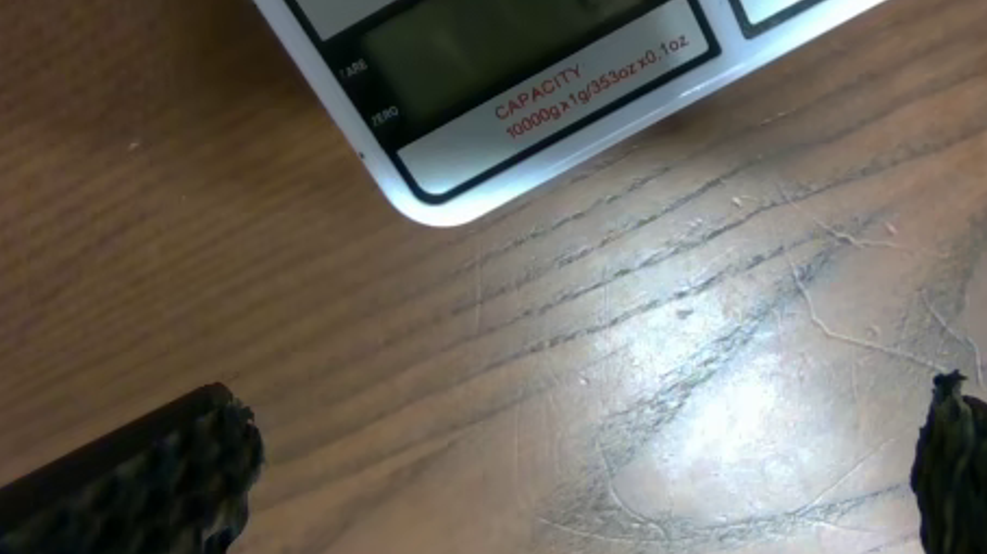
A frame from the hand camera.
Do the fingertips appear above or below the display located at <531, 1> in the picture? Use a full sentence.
In the picture, the fingertips are below the display located at <531, 1>.
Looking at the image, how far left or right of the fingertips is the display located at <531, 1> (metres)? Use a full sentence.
The lateral move that lines the hand up with the display located at <531, 1> is 0.011 m to the left.
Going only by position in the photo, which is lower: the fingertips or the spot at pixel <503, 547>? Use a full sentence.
The spot at pixel <503, 547> is lower in the photo.
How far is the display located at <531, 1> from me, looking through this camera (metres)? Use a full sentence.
The range from the camera to the display located at <531, 1> is 0.134 m.
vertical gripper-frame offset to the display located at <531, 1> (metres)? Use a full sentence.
In the tool frame, the up-or-down offset from the tool line to the display located at <531, 1> is 0.045 m up.
